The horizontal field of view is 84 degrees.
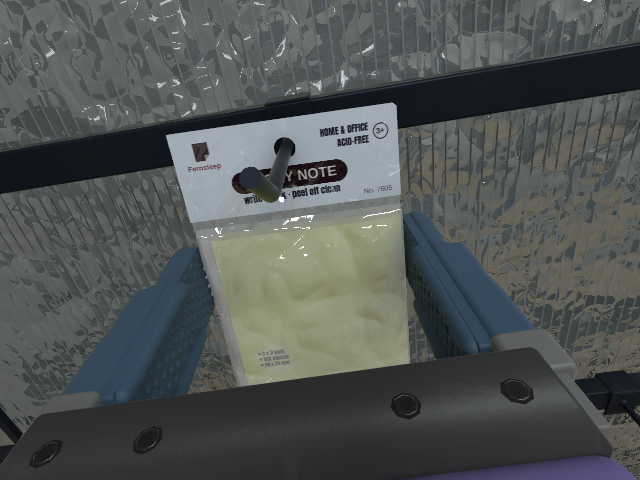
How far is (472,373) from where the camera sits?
61 millimetres

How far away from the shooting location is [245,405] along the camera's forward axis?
62mm

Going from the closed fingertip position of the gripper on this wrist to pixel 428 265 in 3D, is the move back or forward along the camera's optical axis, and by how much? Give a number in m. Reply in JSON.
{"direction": "back", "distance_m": 0.043}

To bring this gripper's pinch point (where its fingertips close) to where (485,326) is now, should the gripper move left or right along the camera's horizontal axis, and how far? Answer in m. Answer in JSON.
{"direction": "right", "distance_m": 0.045}

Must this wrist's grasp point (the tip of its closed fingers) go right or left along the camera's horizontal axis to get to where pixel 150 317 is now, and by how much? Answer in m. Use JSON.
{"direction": "left", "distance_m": 0.045}

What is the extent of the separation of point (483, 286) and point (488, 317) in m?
0.013

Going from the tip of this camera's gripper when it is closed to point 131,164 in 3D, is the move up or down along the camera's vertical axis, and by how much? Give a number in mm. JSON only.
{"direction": "up", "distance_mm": 47}

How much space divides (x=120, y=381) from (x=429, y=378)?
0.239 feet

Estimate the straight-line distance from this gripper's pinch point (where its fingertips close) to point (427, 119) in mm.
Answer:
92

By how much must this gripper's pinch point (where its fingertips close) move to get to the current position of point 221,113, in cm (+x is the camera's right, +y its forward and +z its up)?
(-4.1, 2.0, 7.0)

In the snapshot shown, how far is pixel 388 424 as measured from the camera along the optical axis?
55 millimetres

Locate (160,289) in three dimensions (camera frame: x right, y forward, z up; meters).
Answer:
(-0.054, 0.120, -0.017)

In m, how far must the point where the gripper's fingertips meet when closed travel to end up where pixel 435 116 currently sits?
0.095

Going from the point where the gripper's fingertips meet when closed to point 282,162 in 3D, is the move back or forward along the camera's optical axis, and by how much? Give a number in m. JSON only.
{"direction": "back", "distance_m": 0.042}

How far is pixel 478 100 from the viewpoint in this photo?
0.169 meters

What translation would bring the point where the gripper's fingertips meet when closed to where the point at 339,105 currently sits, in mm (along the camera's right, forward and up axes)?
(16, 16, 72)

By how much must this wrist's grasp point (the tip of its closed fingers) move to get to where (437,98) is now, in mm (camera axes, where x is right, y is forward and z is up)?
(63, 16, 75)

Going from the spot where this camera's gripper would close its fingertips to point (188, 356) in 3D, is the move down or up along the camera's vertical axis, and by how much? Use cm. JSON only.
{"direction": "down", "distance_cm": 3.2}

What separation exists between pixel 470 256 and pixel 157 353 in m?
0.098

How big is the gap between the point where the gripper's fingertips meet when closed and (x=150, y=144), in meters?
0.099
